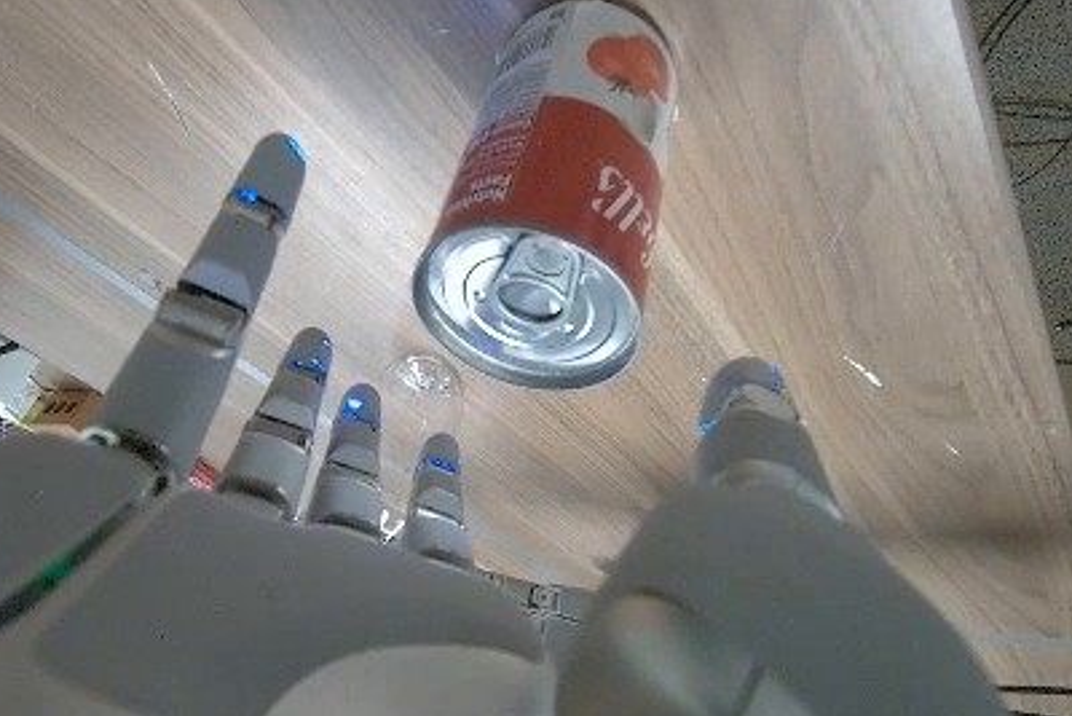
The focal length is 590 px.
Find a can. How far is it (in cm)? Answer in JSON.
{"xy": [534, 264], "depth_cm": 16.1}
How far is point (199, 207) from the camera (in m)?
0.342
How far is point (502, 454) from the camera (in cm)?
48.5
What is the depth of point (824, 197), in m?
0.227
